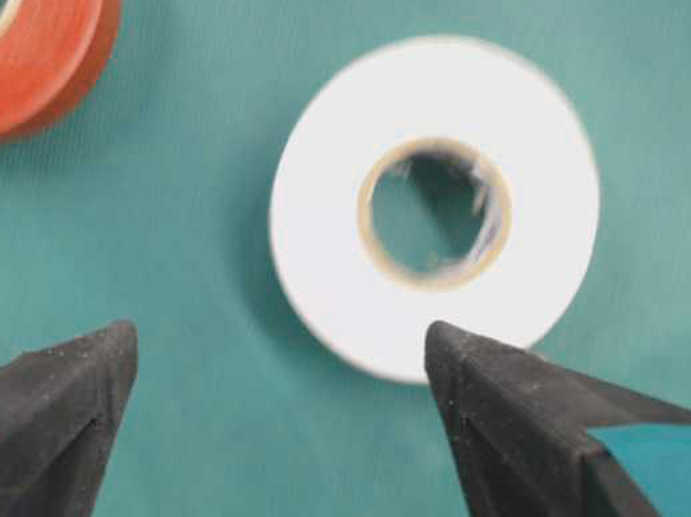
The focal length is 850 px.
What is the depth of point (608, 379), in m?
0.219
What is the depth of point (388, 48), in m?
0.215
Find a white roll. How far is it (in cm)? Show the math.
Pixel: (460, 100)
Edge pixels: (274, 260), (590, 149)
Apparent span = √((590 - 274)² + (260 - 149)²) = 335 px
Physical span ≈ 7.7 cm
Distance from the camera = focal length · physical span / apparent span = 850 · 7.7 / 335 = 19.5 cm
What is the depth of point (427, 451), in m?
0.222
